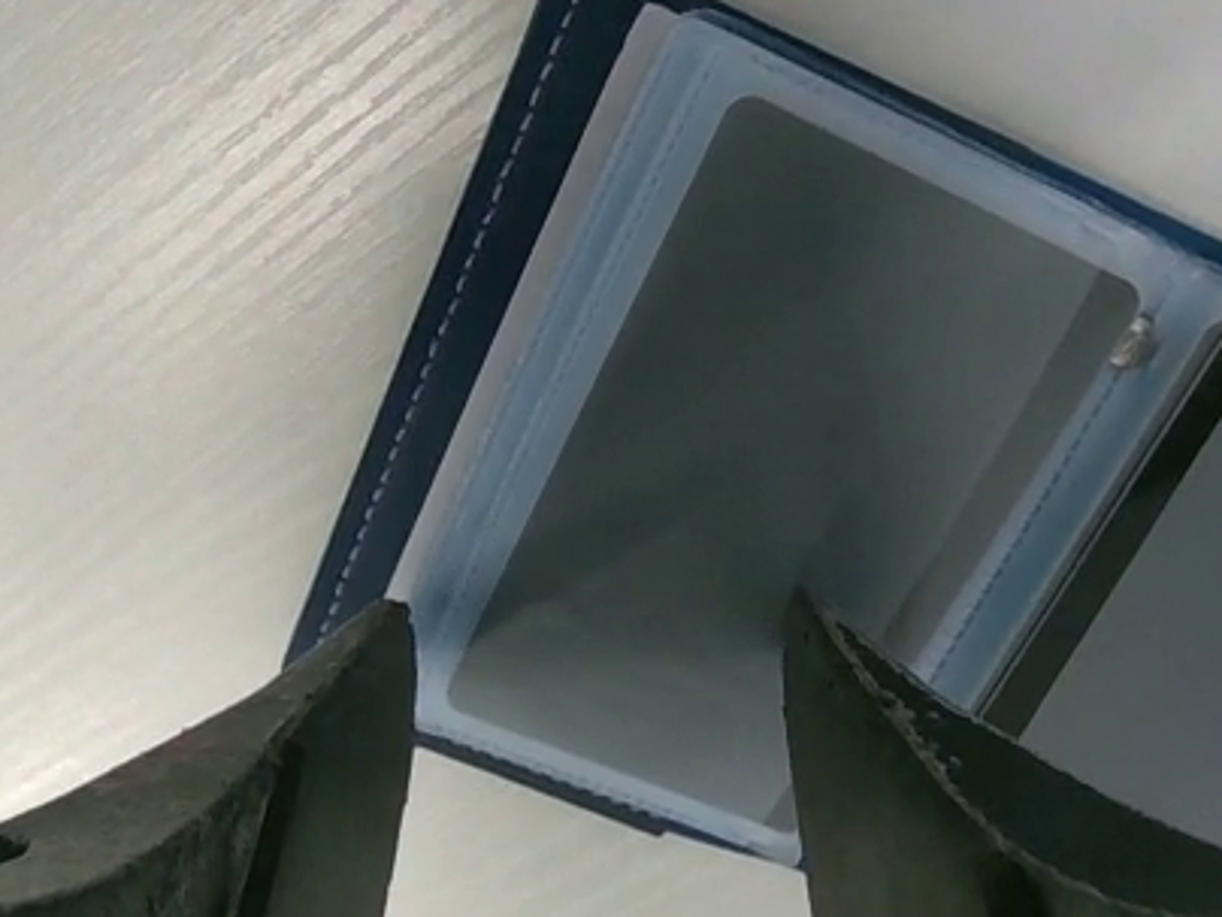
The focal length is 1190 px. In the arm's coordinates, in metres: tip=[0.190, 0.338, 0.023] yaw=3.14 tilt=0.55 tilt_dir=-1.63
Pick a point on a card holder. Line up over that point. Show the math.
Card holder: pixel (766, 331)
Going straight down, the gripper lands at: (598, 602)
Gap right in the image: about 0.019 m
Gap up in the image: about 0.036 m
Image right, in the arm's axes = (cos(yaw), sin(yaw)) = (cos(3.14), sin(3.14)) = (-1.000, 0.002)
Image up, in the arm's axes = (-sin(yaw), cos(yaw)) = (-0.002, -1.000)
Move = gap right * image right + gap up * image up = 0.019 * (-1.000, 0.002) + 0.036 * (-0.002, -1.000) = (-0.019, -0.036) m
Goal = tip + move = (0.190, 0.338) + (-0.019, -0.036) = (0.171, 0.302) m
Length of the move = sqrt((-0.019)^2 + (-0.036)^2) = 0.041 m
Lined up before moving (within 0.02 m)? 0.041 >= 0.02, so no
